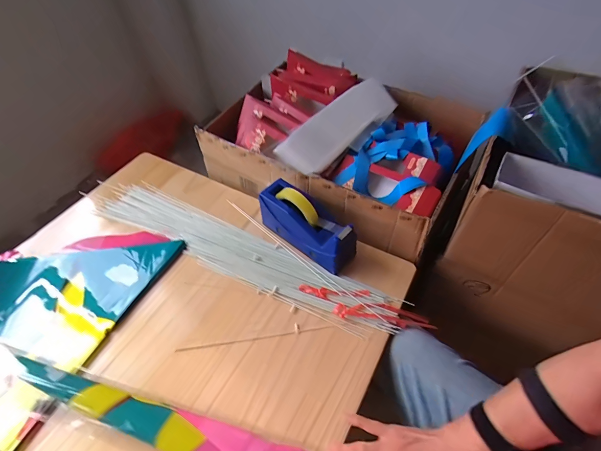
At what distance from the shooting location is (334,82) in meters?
0.833

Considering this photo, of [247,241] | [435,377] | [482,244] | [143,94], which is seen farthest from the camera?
[143,94]

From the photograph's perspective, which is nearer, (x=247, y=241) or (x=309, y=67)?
(x=247, y=241)

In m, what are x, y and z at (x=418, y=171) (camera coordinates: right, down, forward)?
(0.249, -0.115, 0.678)

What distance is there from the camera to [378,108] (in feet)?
2.615

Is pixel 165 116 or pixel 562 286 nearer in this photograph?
pixel 562 286

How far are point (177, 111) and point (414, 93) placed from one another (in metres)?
1.347

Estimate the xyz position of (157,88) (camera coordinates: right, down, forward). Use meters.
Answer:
(-0.721, -0.693, 1.622)

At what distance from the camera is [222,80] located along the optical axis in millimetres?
1789

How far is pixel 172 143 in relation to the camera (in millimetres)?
1766

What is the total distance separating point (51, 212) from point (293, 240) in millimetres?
1404

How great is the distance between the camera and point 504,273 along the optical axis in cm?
57.4

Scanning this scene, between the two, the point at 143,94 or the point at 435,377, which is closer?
the point at 435,377

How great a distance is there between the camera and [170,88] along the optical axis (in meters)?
1.671

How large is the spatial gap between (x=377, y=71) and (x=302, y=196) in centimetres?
45.3

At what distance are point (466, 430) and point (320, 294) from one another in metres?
0.285

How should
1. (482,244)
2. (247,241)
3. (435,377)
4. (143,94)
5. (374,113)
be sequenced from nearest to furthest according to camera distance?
(435,377), (482,244), (247,241), (374,113), (143,94)

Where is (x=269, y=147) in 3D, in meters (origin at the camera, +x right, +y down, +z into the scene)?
(-0.070, -0.179, 0.732)

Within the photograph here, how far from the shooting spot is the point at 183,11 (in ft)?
5.633

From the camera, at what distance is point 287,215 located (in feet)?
1.998

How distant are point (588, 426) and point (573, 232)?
0.252m

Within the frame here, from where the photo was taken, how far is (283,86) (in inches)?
32.90

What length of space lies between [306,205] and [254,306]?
21.0 centimetres
